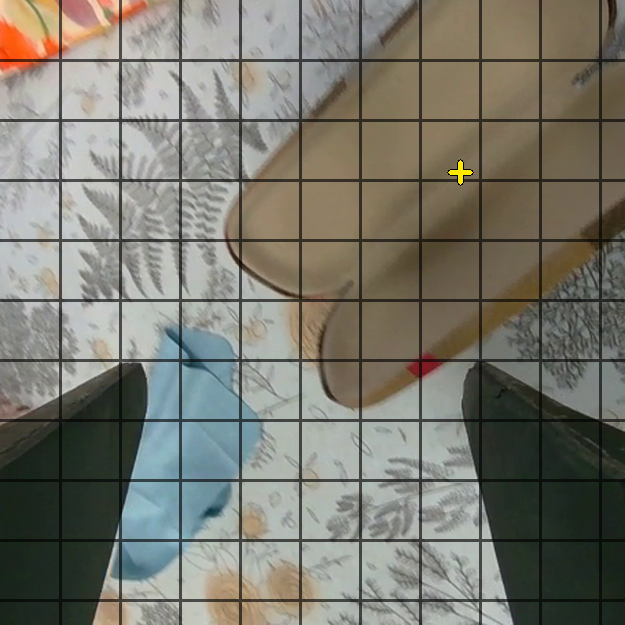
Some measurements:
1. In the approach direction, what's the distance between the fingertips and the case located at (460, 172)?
about 0.100 metres
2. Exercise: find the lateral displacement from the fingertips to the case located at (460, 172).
right by 0.060 metres
